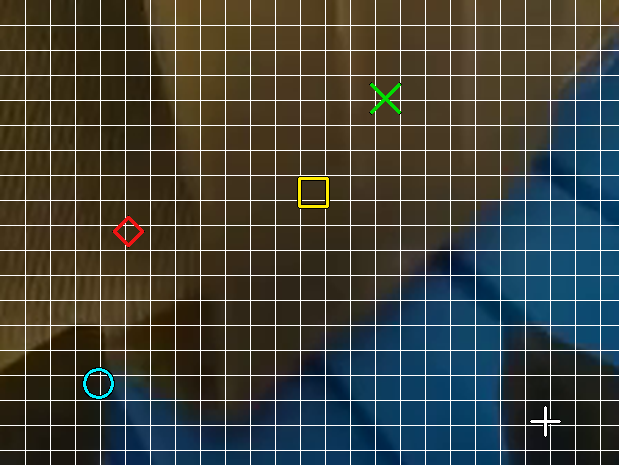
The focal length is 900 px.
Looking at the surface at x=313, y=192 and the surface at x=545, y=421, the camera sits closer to the surface at x=545, y=421.
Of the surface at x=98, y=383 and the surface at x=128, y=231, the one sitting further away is the surface at x=128, y=231.
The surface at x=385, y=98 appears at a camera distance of 0.123 m.
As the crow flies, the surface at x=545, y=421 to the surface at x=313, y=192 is 0.045 m.
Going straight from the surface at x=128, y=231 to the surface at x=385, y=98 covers 0.045 m.
